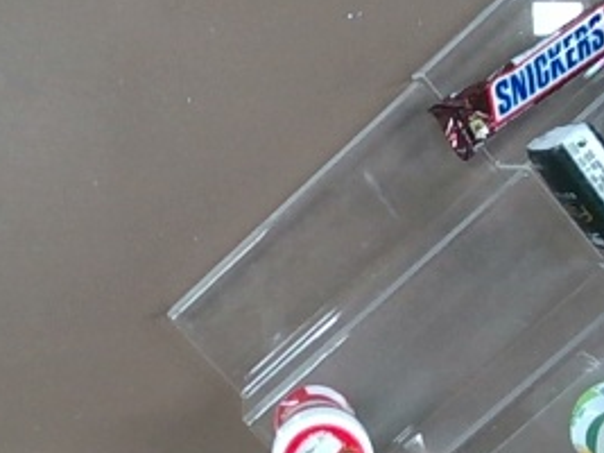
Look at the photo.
the spot at (41, 379) z distance from camera - 60.4 centimeters.
viewer distance to the spot at (537, 268) - 61.9 centimeters.
measured distance the spot at (168, 238) to the spot at (487, 91) - 22.6 centimeters.
the spot at (134, 297) range from camera - 60.5 centimeters.
the spot at (537, 268) distance from the spot at (134, 297) - 27.4 centimeters.
the spot at (568, 204) to the spot at (41, 379) straight line - 35.9 centimeters.
which farther the spot at (168, 238) vs the spot at (568, 204) - The spot at (168, 238).
farthest of the spot at (487, 91) and the spot at (32, 442) - The spot at (32, 442).
